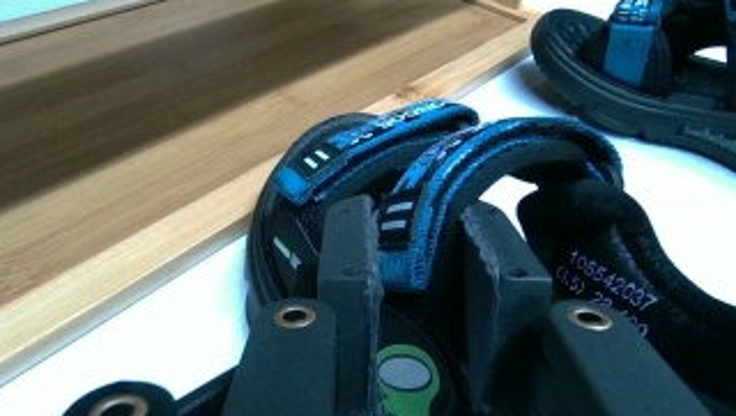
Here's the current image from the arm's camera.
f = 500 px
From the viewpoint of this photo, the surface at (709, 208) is two hundred twenty-seven millimetres away.
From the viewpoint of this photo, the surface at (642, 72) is two hundred fifty-five millimetres away.
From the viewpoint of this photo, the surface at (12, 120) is two hundred thirty-three millimetres away.
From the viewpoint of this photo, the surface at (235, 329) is one hundred sixty-seven millimetres away.
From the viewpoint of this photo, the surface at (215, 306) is one hundred seventy-three millimetres away.
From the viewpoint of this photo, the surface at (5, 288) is one hundred sixty-six millimetres away.
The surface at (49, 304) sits one hundred fifty-eight millimetres from the camera.
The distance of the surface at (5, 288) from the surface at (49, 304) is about twenty-one millimetres.
